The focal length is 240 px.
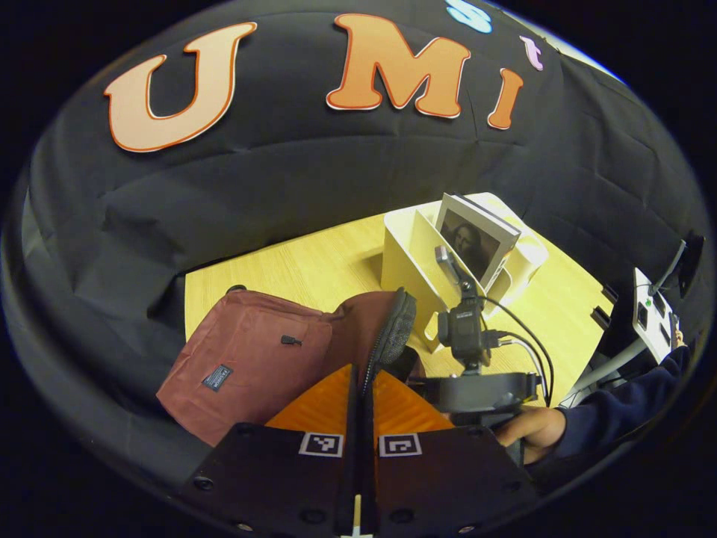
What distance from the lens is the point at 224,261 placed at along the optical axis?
605mm

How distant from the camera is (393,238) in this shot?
0.432 m

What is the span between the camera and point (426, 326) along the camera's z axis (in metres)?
0.417

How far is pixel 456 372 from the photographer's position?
0.381 meters

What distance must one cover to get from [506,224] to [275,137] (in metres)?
0.466

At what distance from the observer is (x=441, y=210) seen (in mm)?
449

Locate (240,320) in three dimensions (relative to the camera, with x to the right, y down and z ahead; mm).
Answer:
(-201, 99, 365)

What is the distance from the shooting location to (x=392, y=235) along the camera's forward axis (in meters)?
0.434

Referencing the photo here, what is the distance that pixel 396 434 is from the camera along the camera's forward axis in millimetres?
71

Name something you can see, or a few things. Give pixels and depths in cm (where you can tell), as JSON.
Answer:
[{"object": "worktop", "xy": [319, 261], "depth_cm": 61.4}, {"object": "cream bookshelf", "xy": [412, 255]}]

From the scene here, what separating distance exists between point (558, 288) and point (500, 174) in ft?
2.053

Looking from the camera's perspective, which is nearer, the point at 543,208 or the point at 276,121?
the point at 276,121

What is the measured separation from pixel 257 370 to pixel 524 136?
1259 mm

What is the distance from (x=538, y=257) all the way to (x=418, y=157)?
0.441 metres

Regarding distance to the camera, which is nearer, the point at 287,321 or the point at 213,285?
the point at 287,321

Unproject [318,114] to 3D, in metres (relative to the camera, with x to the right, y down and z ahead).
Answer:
(-0.079, -0.355, 0.385)

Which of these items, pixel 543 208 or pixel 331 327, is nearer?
pixel 331 327

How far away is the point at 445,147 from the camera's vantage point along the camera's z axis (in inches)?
23.39
